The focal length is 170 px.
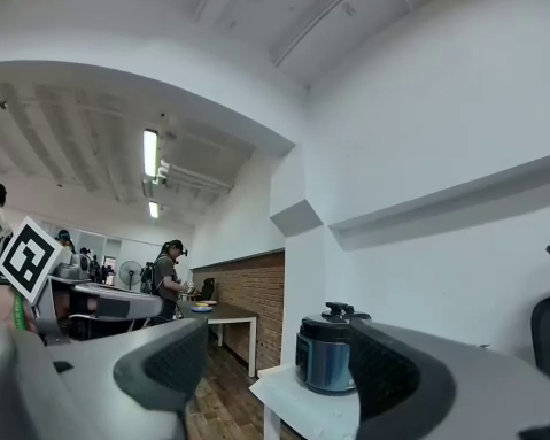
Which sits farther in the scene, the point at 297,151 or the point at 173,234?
the point at 173,234

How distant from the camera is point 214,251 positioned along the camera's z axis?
306.3 cm

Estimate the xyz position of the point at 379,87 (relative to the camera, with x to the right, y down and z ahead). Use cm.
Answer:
(68.7, -89.5, 91.1)

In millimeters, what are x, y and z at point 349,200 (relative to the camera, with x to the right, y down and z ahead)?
(432, -118, 958)

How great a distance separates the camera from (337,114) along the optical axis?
120.2 cm

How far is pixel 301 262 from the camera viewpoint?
1123mm

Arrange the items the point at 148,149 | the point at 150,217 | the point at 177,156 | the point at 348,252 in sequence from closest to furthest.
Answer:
the point at 348,252 < the point at 148,149 < the point at 177,156 < the point at 150,217

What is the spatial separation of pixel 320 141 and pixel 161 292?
7.032 ft

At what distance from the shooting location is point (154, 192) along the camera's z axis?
323.2cm

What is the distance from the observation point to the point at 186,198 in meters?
3.872

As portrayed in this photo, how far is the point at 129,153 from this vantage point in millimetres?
2613

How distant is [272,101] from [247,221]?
4.491 feet

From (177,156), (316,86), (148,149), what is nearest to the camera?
(316,86)

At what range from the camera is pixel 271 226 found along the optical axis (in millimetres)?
1671

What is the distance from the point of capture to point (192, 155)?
267.4cm

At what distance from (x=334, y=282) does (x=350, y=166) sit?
0.716m

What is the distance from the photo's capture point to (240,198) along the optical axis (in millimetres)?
2584

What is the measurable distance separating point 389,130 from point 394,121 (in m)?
0.064

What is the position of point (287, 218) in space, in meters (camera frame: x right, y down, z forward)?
(0.088, -0.008, 1.205)

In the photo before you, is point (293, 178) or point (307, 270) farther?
point (293, 178)

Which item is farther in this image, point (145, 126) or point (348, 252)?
point (145, 126)

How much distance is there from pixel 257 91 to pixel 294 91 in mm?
544

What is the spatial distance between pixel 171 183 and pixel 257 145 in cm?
248.9
